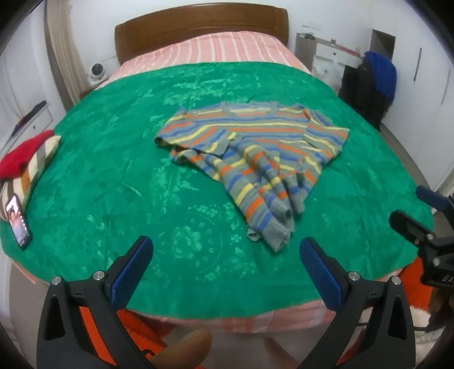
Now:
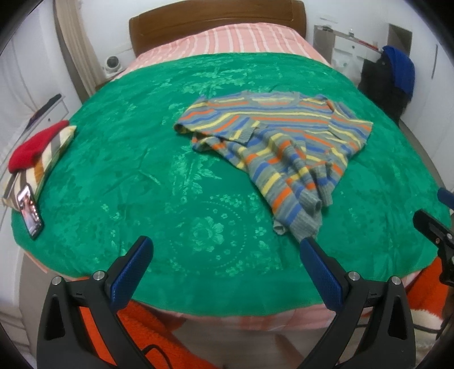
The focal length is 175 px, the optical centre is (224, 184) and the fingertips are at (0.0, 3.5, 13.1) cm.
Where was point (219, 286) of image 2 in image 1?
[200, 291]
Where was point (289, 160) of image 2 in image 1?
[262, 171]
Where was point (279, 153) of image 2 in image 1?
[253, 164]
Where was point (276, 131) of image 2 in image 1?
[251, 143]
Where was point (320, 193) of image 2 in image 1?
[292, 201]
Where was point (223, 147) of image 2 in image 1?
[200, 159]
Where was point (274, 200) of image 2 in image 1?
[247, 210]
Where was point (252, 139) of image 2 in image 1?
[228, 151]
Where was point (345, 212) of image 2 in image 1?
[319, 217]
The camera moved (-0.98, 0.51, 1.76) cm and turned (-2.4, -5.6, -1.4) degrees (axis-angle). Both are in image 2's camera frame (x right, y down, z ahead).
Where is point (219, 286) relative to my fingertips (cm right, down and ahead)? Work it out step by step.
In image 1: (200, 291)
Lens distortion: too large to triangulate
Depth by eye: about 18.8 cm
Right of the camera: about -0.7 cm
Down from the camera: about 12.5 cm
From the fingertips = (right, down, depth) - fingertips = (-0.7, 12.5, 18.8) - (0.0, 3.5, 13.1) = (-0.7, 9.0, 5.7) cm
If I closed now, would that point be between the fingertips? no
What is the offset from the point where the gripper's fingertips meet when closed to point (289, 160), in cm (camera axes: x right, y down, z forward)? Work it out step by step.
In image 1: (262, 171)
Lens distortion: small
With the camera's turn undone = (262, 171) rotated by (2.4, 5.6, 1.4) degrees = (281, 164)
Parallax in x = 281 - 289 = -8 px, too small to triangulate
Depth by eye: about 25.5 cm
Right of the camera: about 10.0 cm
Down from the camera: about -3.7 cm
From the fingertips = (right, down, depth) - fingertips = (10.0, -3.7, 25.5) - (0.0, 3.5, 13.1) = (10.0, -7.2, 12.4) cm
If I closed now, would that point be between the fingertips? no
